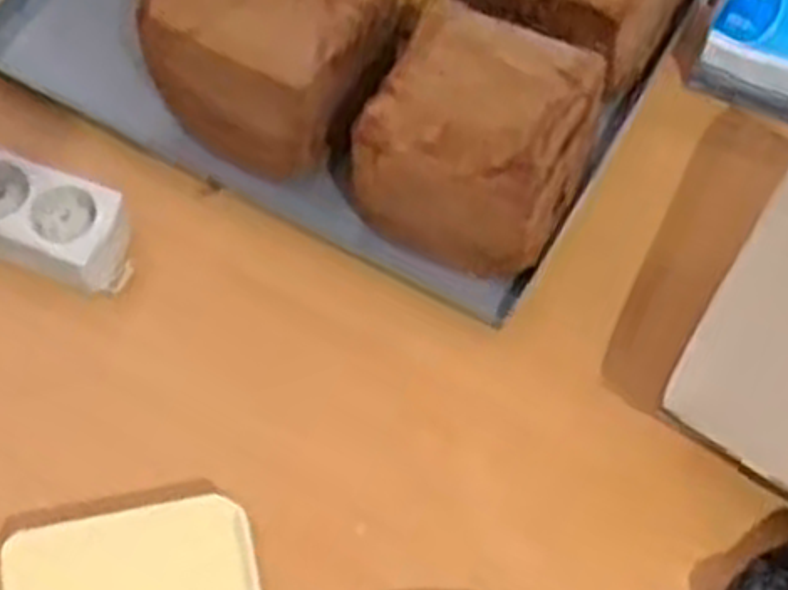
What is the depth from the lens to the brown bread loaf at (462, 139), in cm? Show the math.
Opposite edges: (529, 29), (419, 254)
Physical size parallel to the image plane ≈ 14.8 cm
Apparent size = √((529 − 419)² + (254 − 29)²) = 250 px
Focal length ≈ 1310 px
Depth = focal length × physical size ÷ apparent size = 1310 × 14.8 ÷ 250 = 77.6 cm
